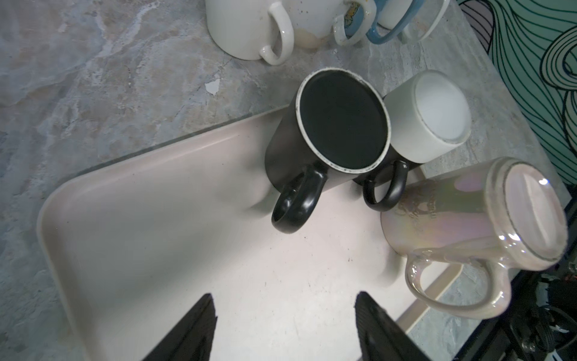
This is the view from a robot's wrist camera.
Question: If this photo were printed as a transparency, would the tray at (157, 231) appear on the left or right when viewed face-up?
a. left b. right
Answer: a.

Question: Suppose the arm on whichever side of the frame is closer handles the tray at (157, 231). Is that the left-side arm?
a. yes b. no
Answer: a.

